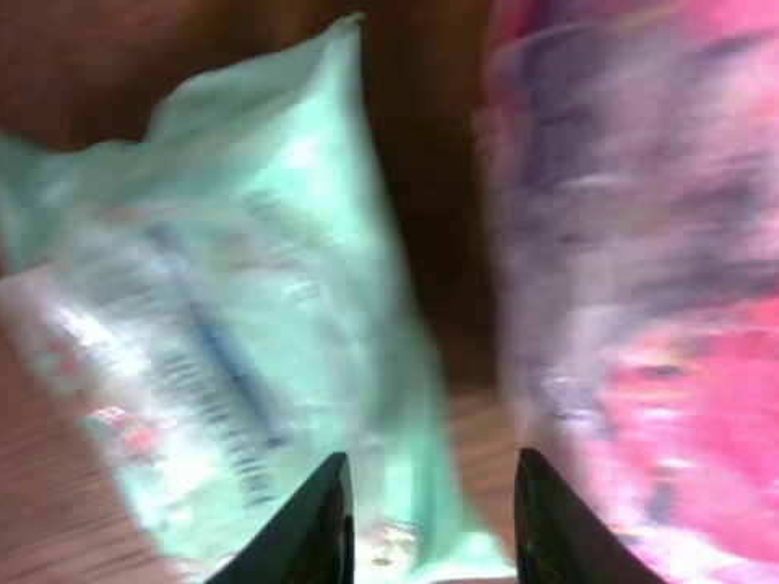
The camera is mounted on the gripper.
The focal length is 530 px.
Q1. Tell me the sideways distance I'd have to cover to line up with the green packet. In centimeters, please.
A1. left 4.2

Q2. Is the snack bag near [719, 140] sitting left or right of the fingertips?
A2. right

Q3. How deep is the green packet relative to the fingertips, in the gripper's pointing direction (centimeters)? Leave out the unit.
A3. 1.4

